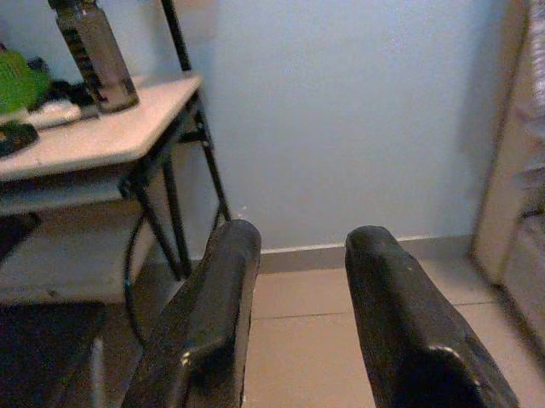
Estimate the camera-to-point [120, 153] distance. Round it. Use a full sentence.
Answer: Looking through the camera, point [120, 153] is about 0.50 m away.
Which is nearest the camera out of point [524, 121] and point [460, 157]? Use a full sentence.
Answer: In the depth comparison of point [524, 121] and point [460, 157], the closer one is point [524, 121].
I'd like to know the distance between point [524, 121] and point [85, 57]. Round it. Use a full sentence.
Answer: The straight-line distance between point [524, 121] and point [85, 57] is 0.82 m.
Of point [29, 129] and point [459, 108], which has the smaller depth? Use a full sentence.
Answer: In the comparison between point [29, 129] and point [459, 108], the closer to the camera is point [29, 129].
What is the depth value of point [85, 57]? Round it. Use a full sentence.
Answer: The estimated depth of point [85, 57] from the camera is 0.58 m.
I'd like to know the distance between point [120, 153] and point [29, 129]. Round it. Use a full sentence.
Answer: A string stretched from point [120, 153] to point [29, 129] would measure 0.23 m.
